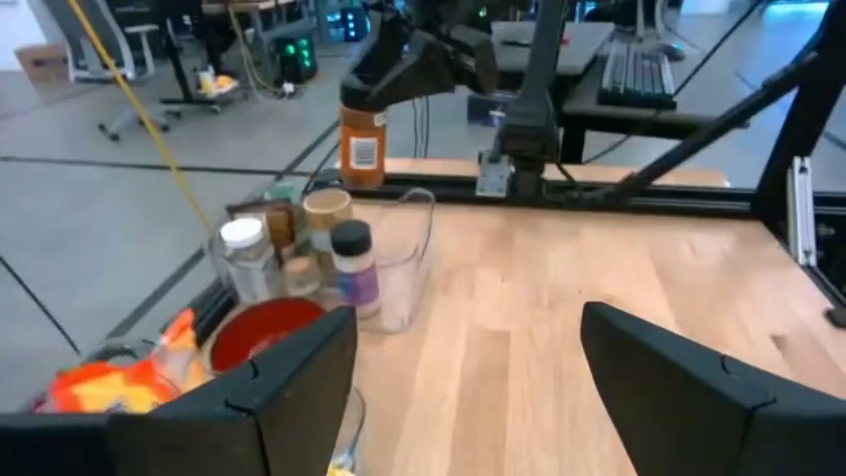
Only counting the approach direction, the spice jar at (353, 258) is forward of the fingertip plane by 13.1 in.
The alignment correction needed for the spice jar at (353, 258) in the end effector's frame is 3.6 in left and 4.7 in down.
